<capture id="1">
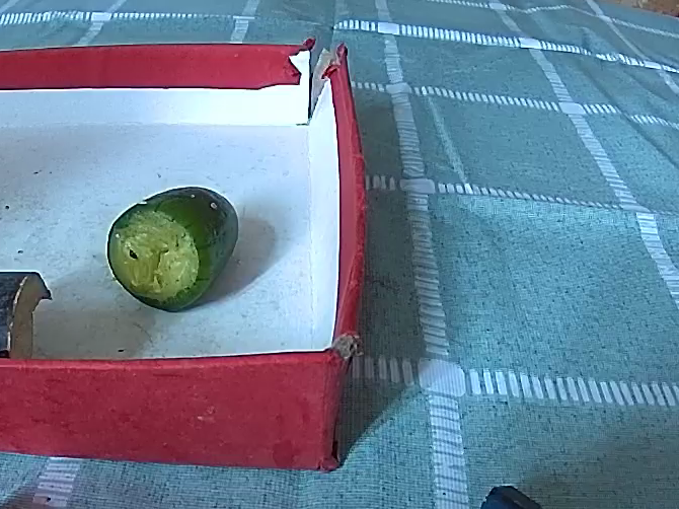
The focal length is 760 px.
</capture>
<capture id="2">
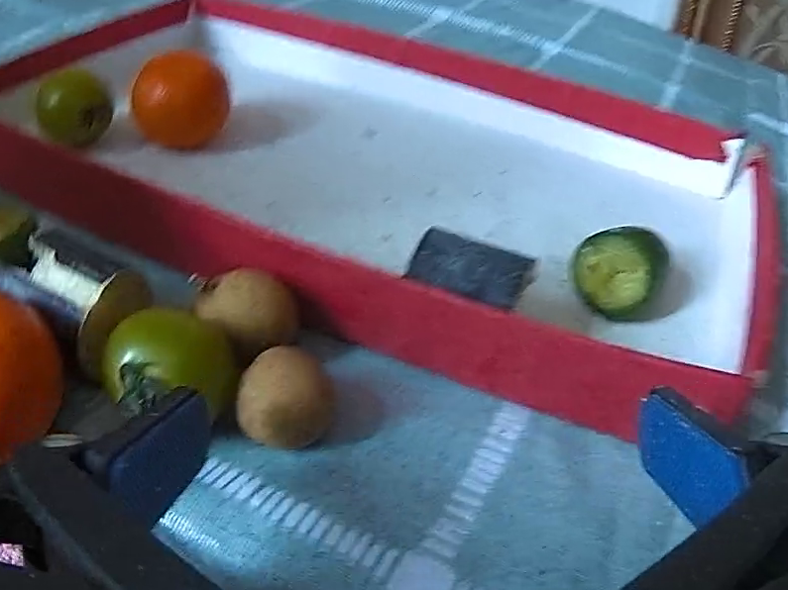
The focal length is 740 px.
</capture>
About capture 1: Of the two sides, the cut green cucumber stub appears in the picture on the left.
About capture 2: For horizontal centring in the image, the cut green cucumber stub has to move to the left.
